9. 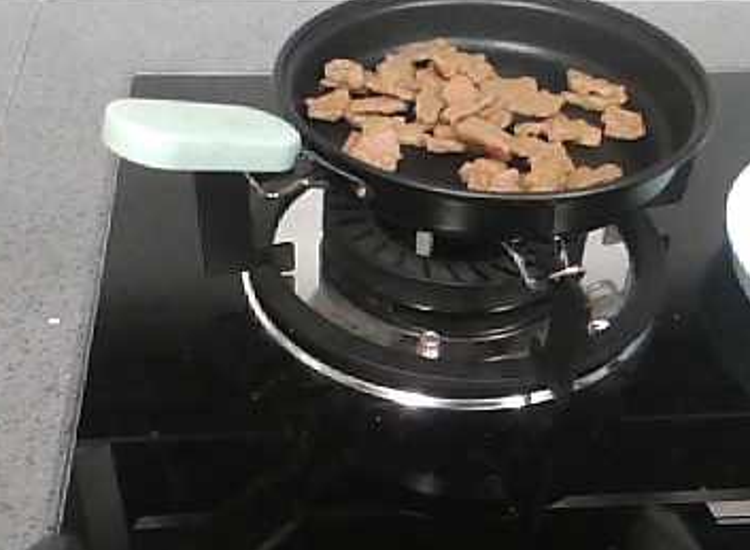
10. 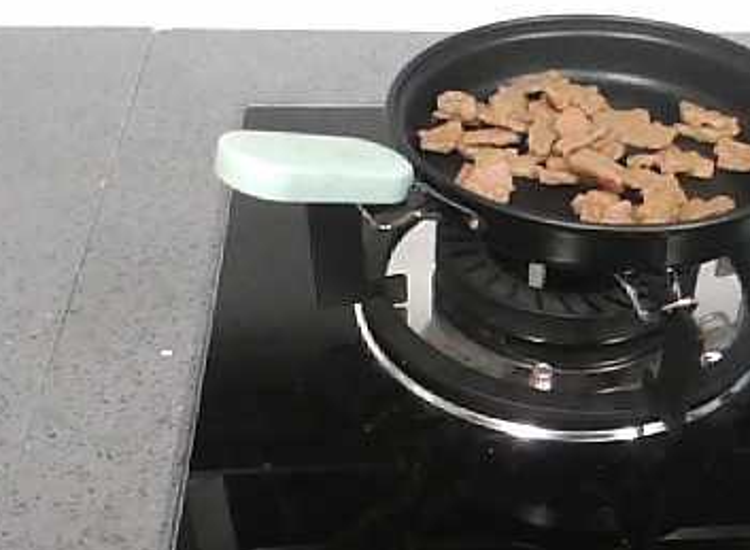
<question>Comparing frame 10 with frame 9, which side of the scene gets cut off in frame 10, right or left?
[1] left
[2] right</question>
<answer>2</answer>
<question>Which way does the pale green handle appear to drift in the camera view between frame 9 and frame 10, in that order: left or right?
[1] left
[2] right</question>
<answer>2</answer>
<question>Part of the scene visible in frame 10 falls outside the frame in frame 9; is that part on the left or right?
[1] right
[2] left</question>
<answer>2</answer>
